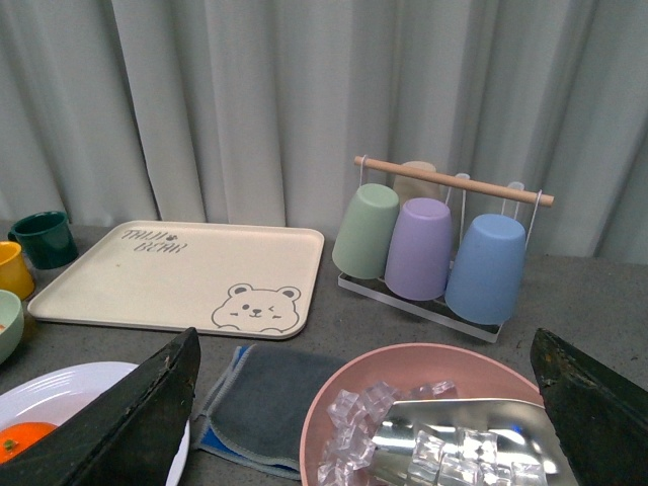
If this photo were printed on thin paper and viewed from the front, which side would the cup rack at <435, 311> be on, right or left? Right
The plate at <55, 395> would end up on which side, left or right, if the picture were turned through 180°? Right
